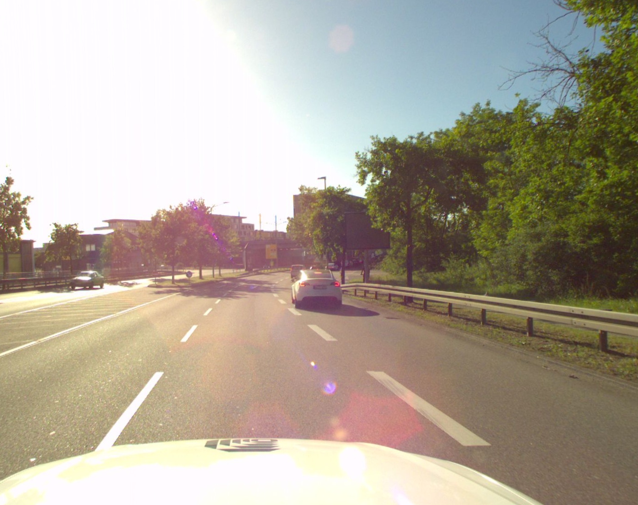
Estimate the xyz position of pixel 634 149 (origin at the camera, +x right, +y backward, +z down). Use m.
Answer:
(4.61, -7.86, -1.52)

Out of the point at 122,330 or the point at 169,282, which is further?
the point at 169,282

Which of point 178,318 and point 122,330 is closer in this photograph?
point 122,330

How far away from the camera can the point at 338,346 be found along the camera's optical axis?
9.36 m

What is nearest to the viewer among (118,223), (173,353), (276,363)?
(276,363)

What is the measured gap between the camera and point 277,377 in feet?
21.2

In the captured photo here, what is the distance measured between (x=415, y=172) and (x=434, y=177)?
55.9 inches

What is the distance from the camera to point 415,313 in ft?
49.8

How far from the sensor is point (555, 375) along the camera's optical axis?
7327mm

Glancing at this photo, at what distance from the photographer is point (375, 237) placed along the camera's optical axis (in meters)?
26.6

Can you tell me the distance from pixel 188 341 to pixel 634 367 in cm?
759

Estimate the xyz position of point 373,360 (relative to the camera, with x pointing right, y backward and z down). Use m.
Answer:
(0.86, -7.97, 1.84)

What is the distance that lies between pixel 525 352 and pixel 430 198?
11.0m

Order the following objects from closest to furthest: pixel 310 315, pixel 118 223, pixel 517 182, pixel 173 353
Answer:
pixel 173 353 → pixel 310 315 → pixel 517 182 → pixel 118 223

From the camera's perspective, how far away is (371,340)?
10318 mm

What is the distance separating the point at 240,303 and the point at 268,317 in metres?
7.14

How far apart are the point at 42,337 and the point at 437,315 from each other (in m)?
11.2

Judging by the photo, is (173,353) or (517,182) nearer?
(173,353)

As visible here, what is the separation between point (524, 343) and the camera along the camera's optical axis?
9.20 m

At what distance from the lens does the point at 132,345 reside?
8755 millimetres

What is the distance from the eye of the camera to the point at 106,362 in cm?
707

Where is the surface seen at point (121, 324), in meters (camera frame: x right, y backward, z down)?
(-5.86, -12.19, 2.09)

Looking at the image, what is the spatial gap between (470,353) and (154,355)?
19.4ft
